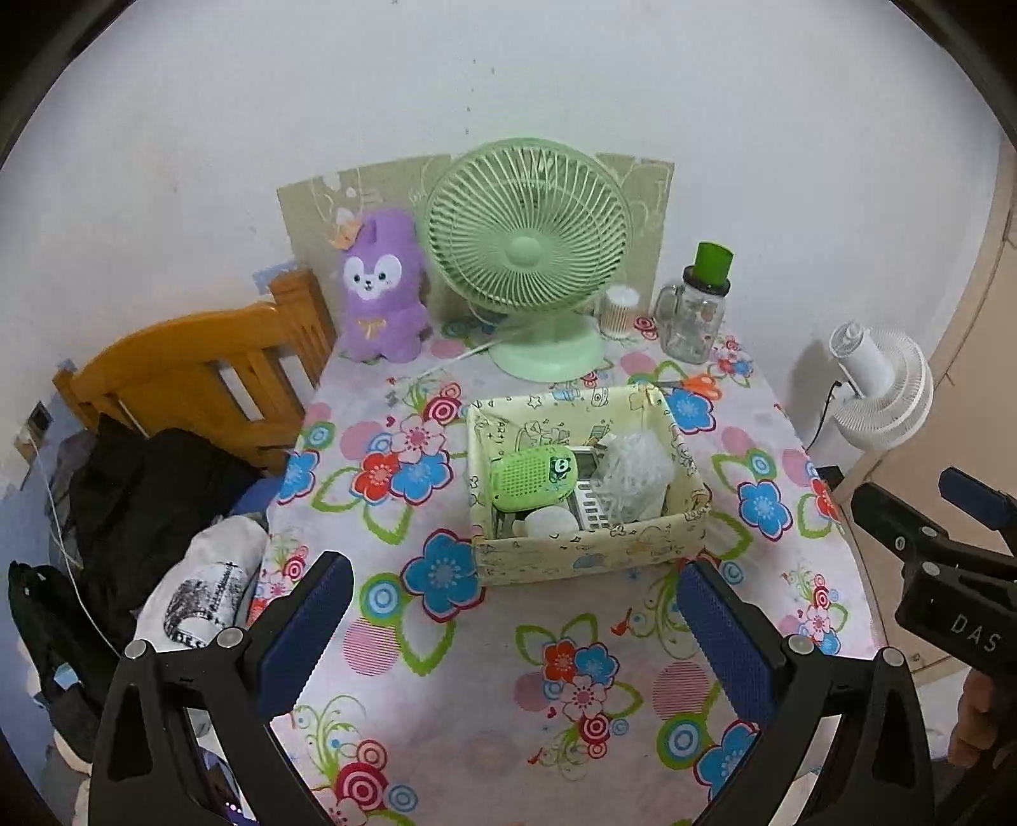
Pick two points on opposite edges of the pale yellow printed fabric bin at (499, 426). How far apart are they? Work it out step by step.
Physical size ≈ 17.4 cm
Edge pixels: (577, 393), (596, 572)
Size in pixels = sqrt((596 - 577)^2 + (572 - 393)^2) = 180 px
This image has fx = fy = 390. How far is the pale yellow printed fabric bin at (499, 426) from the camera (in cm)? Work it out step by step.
Distance = focal length * physical size / size in pixels = 390 * 17.4 / 180 = 37.7 cm
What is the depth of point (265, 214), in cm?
44.3
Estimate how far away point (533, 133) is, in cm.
41.0
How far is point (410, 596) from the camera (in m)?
0.35
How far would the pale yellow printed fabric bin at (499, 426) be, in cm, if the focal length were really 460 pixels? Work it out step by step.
Distance = focal length * physical size / size in pixels = 460 * 17.4 / 180 = 44.5 cm
